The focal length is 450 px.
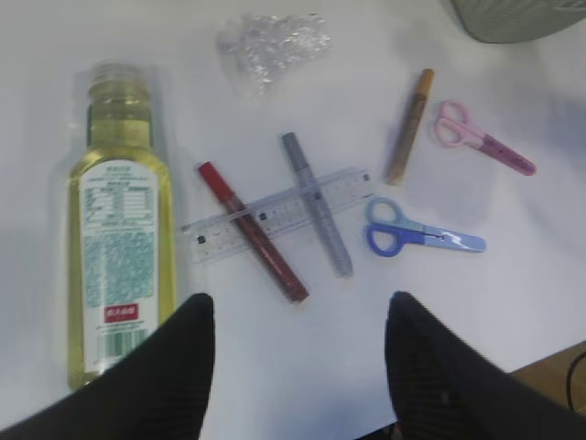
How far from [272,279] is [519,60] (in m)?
0.388

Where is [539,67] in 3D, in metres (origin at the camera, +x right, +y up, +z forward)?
(0.283, 0.158, 0.524)

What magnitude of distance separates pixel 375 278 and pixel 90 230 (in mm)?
227

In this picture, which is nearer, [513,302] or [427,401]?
[427,401]

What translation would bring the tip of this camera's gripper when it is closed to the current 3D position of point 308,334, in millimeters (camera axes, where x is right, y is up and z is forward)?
(9, -68, 229)

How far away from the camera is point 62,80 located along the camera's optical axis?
13.36 inches

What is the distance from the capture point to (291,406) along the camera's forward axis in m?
0.331

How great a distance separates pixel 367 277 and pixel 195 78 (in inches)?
8.62

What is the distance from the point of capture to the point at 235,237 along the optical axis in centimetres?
34.1

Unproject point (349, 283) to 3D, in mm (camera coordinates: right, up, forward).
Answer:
(46, -65, 371)

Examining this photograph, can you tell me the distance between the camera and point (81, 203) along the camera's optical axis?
265 millimetres

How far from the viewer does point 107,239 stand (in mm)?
261

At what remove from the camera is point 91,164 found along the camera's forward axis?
273 mm

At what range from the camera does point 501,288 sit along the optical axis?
0.421 m

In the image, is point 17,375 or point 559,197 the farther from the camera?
point 559,197

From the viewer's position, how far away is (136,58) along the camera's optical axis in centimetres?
36.3

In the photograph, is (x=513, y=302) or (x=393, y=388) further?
(x=513, y=302)

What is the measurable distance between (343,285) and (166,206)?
161 millimetres

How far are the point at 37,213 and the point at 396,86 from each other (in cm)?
32.9

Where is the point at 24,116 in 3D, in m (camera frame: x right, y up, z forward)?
(-0.192, 0.062, 0.324)

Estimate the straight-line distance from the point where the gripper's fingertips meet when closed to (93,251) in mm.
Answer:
180

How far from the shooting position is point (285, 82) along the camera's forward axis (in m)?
0.402

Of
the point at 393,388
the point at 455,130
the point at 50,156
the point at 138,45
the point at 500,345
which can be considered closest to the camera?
the point at 393,388

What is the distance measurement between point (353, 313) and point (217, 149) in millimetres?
172

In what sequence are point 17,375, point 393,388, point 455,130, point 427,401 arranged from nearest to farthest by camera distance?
point 427,401 → point 393,388 → point 17,375 → point 455,130

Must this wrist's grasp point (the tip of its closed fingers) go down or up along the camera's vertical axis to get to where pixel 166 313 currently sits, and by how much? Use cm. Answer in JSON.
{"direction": "down", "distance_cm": 3.3}

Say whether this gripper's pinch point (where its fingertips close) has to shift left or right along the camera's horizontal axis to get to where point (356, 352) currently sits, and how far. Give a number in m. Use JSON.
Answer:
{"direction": "right", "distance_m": 0.047}
